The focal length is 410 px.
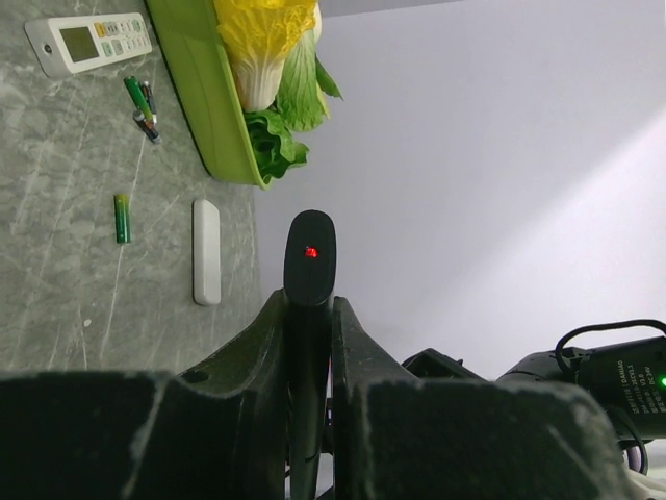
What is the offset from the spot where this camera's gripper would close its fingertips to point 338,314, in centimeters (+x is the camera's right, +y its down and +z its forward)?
(0.8, 0.0, -3.1)

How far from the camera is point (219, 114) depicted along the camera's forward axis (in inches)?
19.63

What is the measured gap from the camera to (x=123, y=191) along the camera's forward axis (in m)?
0.371

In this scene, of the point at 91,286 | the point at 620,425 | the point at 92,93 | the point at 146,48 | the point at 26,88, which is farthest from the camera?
the point at 146,48

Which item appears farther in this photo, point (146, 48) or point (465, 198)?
point (465, 198)

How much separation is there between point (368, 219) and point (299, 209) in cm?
14.7

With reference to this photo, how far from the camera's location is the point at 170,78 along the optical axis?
48.9cm

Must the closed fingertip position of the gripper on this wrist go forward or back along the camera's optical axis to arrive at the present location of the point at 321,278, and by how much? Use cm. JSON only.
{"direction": "back", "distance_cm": 3.8}

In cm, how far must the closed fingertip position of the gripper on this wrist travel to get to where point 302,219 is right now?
3.8

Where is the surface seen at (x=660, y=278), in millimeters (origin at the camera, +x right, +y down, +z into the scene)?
(658, 52, 807)

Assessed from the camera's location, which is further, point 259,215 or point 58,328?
point 259,215

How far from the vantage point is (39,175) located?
0.897ft

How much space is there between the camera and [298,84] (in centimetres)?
57.4

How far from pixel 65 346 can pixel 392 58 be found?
80.7cm

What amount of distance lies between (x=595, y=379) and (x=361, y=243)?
61.1 centimetres

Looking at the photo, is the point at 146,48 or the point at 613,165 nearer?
the point at 146,48

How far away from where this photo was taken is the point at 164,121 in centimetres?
46.7

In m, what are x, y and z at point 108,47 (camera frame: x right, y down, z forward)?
(-0.185, -0.170, 0.334)

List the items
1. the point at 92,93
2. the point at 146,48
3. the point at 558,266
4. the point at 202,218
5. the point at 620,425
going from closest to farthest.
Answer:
1. the point at 620,425
2. the point at 92,93
3. the point at 146,48
4. the point at 202,218
5. the point at 558,266

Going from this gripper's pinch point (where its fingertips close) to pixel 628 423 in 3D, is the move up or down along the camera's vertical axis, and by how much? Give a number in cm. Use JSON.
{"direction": "down", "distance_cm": 8.1}

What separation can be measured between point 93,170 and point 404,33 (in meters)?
0.744

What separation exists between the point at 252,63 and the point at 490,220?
57.3 cm

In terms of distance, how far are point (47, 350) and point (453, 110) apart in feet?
2.653

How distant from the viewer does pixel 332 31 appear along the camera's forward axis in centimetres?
86.6

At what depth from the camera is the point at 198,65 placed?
0.464 metres

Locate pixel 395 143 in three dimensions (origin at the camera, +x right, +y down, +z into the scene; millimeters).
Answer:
(134, -227, 847)

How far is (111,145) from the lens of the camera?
1.180ft
